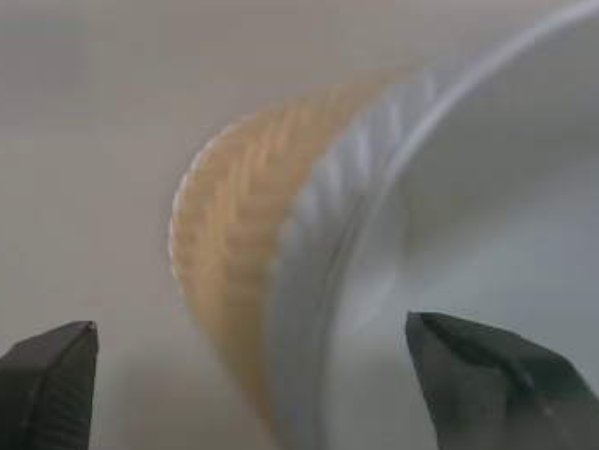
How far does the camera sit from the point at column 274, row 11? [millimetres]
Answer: It's about 152 millimetres away.
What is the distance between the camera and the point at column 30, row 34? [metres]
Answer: 0.135 metres from the camera.
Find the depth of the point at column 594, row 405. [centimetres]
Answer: Close to 7.2 centimetres.
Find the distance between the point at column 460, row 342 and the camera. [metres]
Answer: Somewhere near 0.088 metres.
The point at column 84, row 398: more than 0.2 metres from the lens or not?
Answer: no
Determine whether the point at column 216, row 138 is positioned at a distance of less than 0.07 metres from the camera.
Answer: no
